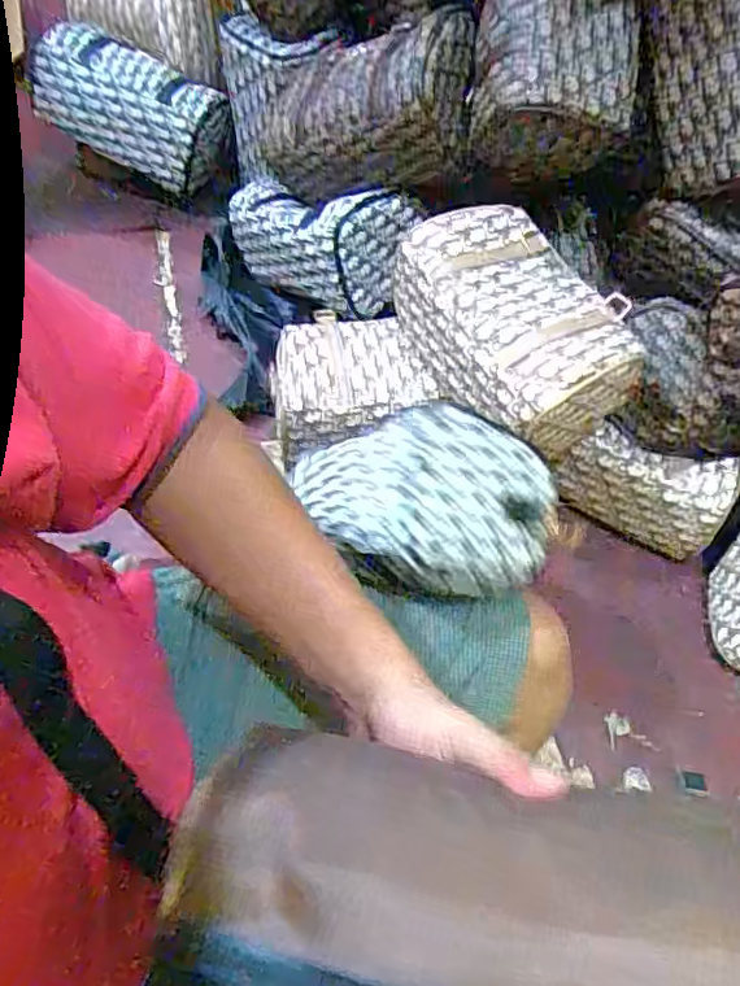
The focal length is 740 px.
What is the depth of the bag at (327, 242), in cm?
82.9
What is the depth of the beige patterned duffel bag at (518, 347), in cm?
69.2
